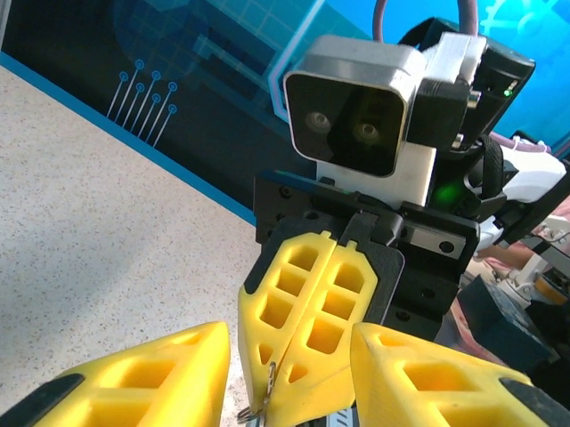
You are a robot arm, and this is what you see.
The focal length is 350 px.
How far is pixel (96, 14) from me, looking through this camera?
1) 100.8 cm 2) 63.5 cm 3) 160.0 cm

2

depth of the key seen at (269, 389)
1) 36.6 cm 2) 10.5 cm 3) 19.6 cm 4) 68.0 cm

2

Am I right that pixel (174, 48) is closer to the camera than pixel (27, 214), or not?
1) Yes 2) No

2

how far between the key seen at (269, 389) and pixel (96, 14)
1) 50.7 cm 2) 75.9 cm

2

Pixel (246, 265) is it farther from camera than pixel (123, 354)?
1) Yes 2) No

1

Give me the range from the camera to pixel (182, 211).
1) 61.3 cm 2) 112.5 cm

1

